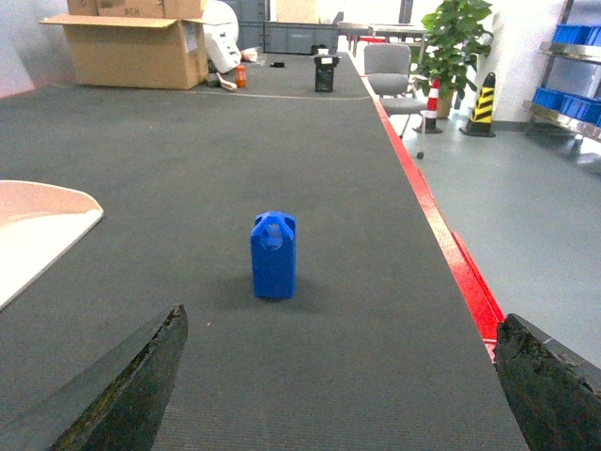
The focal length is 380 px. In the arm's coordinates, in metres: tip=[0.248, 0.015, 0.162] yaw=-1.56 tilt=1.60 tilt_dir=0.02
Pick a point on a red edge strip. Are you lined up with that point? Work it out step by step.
Red edge strip: pixel (485, 310)
Where the gripper would land, going straight down: below the picture
Offset right in the picture ≈ 0.187 m
Offset up in the picture ≈ 0.255 m
Picture right, in the arm's axes = (cos(yaw), sin(yaw)) = (cos(-1.56), sin(-1.56)) = (0.011, -1.000)
Picture up, in the arm's axes = (-sin(yaw), cos(yaw)) = (1.000, 0.011)
Move = offset right × picture right + offset up × picture up = 0.187 × (0.011, -1.000) + 0.255 × (1.000, 0.011) = (0.257, -0.184) m
Target = tip + move = (0.248, 0.015) + (0.257, -0.184) = (0.505, -0.169) m
Length of the move = √(0.257² + (-0.184)²) = 0.316 m
Lined up (within 0.02 m)? 0.316 ≥ 0.02, so no
